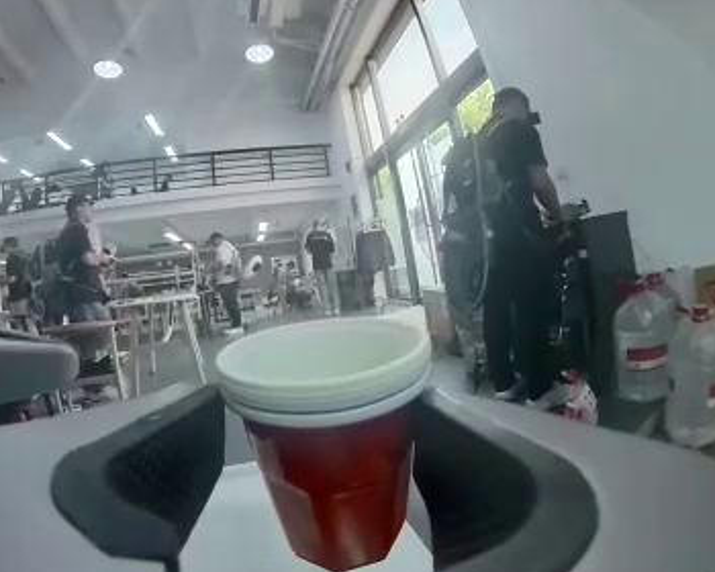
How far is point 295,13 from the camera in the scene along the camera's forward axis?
147.06 inches

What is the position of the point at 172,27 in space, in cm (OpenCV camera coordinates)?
(-314.7, -441.0, 360.8)

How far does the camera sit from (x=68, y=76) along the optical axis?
3585mm

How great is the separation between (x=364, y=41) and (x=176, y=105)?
3.966 metres

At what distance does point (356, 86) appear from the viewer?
17.019 ft

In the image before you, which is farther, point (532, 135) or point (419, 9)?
point (419, 9)

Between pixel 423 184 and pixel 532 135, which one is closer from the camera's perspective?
pixel 532 135

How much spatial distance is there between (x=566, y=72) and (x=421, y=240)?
2.874m

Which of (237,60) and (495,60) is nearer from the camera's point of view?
(495,60)

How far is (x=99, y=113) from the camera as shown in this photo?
14.533ft

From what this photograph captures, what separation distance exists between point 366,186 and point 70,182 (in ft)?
20.385

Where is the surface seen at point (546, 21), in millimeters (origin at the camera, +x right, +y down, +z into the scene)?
(1405, -1780, 1539)

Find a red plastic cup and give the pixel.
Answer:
(331, 474)

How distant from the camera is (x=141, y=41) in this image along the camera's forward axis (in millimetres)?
3643

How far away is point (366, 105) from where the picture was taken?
5.001 metres

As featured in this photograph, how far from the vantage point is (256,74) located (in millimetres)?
5177

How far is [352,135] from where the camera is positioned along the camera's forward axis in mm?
5267

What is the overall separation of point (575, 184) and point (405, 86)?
2.948 meters
